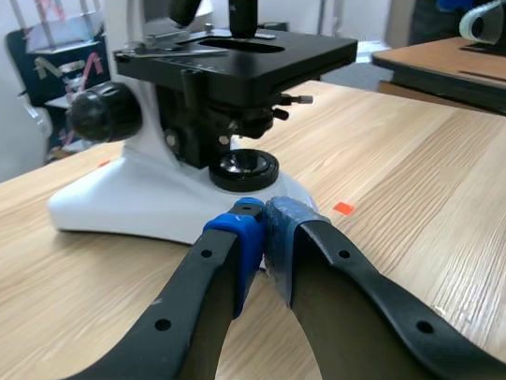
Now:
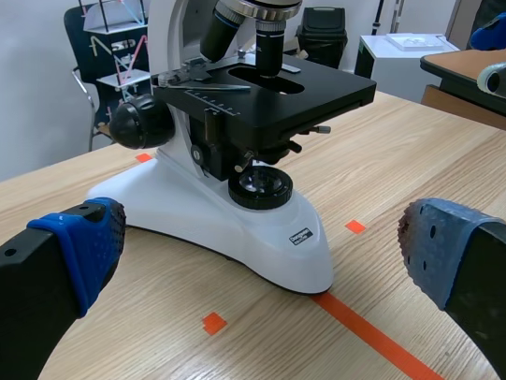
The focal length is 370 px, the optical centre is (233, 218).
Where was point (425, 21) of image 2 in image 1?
[362, 30]
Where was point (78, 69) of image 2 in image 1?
[25, 93]
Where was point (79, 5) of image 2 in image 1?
[20, 28]
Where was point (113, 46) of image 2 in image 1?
[60, 69]
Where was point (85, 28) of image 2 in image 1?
[28, 50]
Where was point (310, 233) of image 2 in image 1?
hidden
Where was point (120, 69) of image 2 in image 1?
[69, 91]
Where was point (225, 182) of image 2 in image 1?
[205, 169]
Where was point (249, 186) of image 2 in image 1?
[232, 168]
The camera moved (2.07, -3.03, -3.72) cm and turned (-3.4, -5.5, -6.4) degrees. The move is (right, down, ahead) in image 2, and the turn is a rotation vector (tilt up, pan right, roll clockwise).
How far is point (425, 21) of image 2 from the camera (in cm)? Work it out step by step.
Same point in image 1: (362, 30)
Lens distortion: small
Without the rotation = (362, 30) rotated by (3.4, 5.5, 6.4) degrees = (432, 12)
Disparity in y = 12 − 21 = -9 px, too small to triangulate
Depth ≈ 238.5 cm
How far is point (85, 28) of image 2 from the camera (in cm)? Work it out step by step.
Same point in image 1: (28, 50)
Lens distortion: small
Without the rotation = (28, 50) rotated by (3.4, 5.5, 6.4) degrees = (87, 11)
Disparity in y = 11 − 28 = -17 px
Pixels from centre = 11 − 218 = -207 px
Depth = (focal length × move down − pixels from centre × move ahead) / disparity = (370 × (-3.03) − (-207) × (-3.72)) / (-17) = (-1121.1 − 770.04) / (-17) = -1891.14 / (-17) = 111.2 cm
